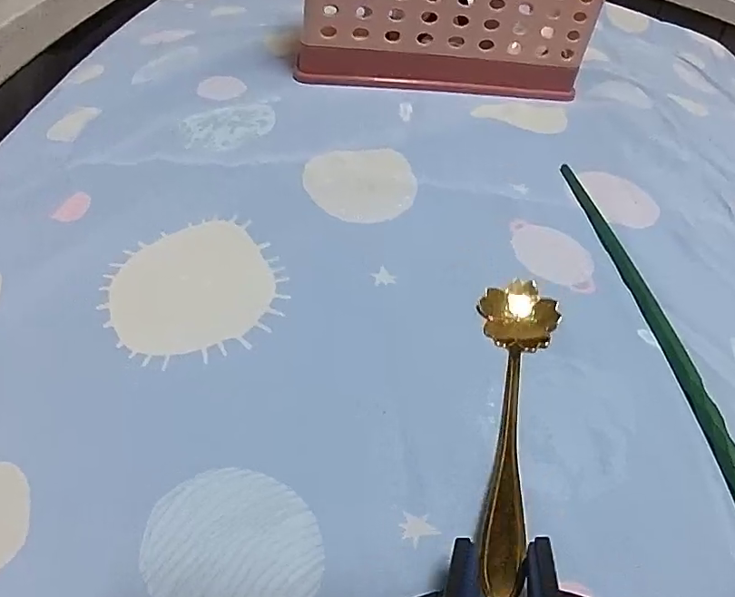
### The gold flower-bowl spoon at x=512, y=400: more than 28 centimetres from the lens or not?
no

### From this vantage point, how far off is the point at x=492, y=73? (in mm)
327 millimetres

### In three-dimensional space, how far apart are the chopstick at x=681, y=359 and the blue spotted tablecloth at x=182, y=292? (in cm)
17.9 centimetres

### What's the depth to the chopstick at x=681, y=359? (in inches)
7.0 inches

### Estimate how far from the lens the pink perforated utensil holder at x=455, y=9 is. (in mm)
296 millimetres

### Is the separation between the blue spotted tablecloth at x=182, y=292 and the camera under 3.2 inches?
no

